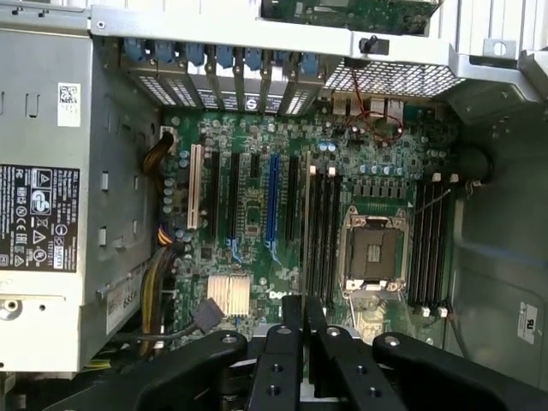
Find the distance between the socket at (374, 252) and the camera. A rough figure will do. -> About 37cm from the camera.
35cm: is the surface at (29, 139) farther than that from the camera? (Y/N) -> N
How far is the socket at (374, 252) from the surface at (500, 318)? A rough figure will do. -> About 13cm apart.
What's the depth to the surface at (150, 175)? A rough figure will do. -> Close to 31cm.
